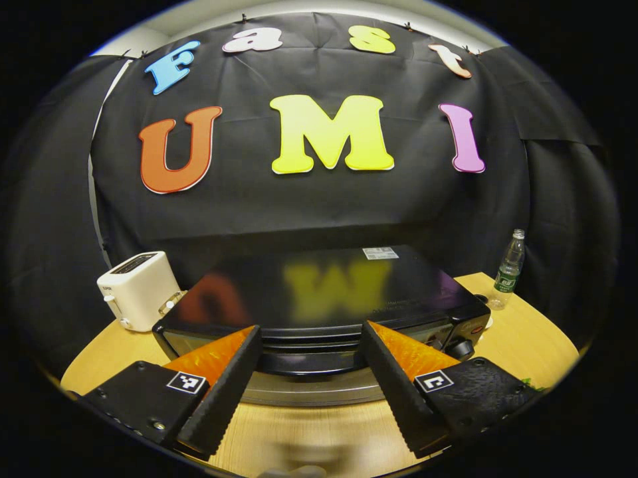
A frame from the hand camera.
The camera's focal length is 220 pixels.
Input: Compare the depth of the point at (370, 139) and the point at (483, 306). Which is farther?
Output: The point at (370, 139).
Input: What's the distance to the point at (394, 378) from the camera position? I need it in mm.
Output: 74 millimetres.
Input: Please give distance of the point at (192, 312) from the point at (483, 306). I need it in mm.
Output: 265 millimetres.
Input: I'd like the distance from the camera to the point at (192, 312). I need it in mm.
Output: 157 millimetres.
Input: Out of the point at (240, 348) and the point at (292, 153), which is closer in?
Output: The point at (240, 348).
